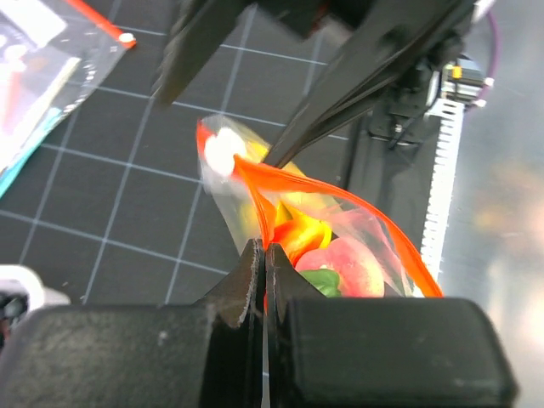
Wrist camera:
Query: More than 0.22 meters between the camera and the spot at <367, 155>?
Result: Yes.
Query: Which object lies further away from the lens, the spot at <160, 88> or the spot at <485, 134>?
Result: The spot at <485, 134>.
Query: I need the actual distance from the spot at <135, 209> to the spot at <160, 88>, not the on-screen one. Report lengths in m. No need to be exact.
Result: About 0.34 meters.
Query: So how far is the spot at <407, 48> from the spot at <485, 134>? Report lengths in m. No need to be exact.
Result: About 0.38 meters.
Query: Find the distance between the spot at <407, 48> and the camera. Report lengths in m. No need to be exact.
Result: About 0.13 meters.
